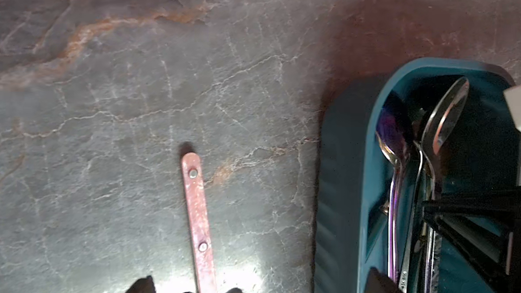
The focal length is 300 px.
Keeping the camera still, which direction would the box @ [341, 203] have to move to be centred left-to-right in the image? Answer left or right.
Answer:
left
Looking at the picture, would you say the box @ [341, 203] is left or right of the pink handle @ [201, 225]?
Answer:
right
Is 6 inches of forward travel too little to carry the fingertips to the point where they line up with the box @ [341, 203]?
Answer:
no
